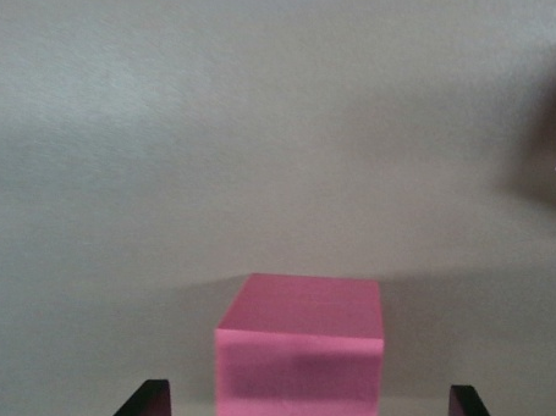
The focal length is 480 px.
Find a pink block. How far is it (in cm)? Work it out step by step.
Location: (299, 338)
Endpoints: (217, 371), (379, 381)
Apparent size = √((379 - 217)² + (381 - 371)²) = 162 px
Real size ≈ 5.8 cm
Distance = focal length × real size / apparent size = 480 × 5.8 / 162 = 17.2 cm
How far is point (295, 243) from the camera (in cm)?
21.8
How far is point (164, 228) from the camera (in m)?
0.218
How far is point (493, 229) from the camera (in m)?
0.215
